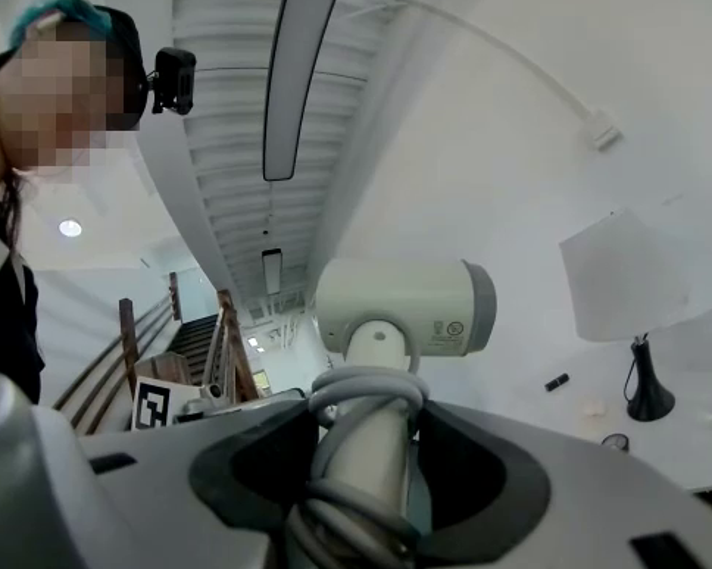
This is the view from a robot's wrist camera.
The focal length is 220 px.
Point (362, 194) sits 1.64 metres from the camera.
The estimated depth of point (281, 350) from the camera is 5.99 metres.
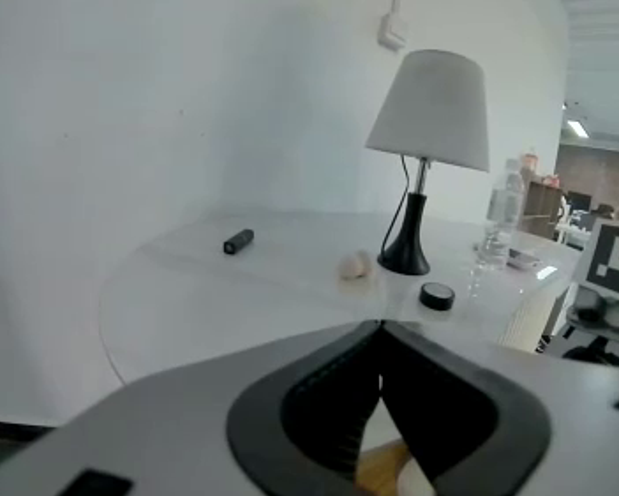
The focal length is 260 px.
Point (589, 36) sits 1.05 metres from the camera.
The estimated depth of point (461, 256) from the camera is 0.54 metres.
